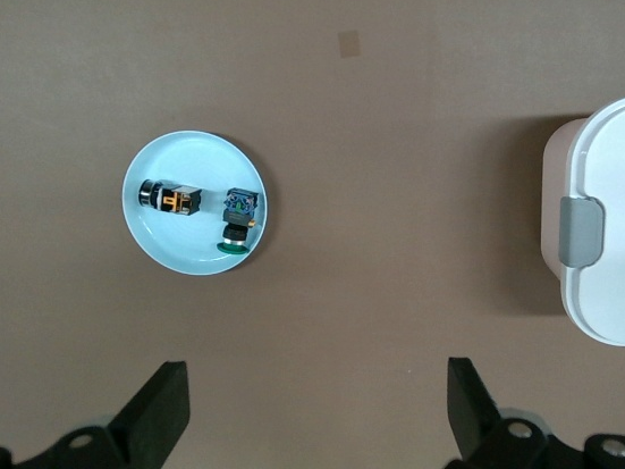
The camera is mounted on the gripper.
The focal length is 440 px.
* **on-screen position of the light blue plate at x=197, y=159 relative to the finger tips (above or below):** above
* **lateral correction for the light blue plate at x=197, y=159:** left
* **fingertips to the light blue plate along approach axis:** 39.6 cm
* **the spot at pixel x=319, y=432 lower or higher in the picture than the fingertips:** lower
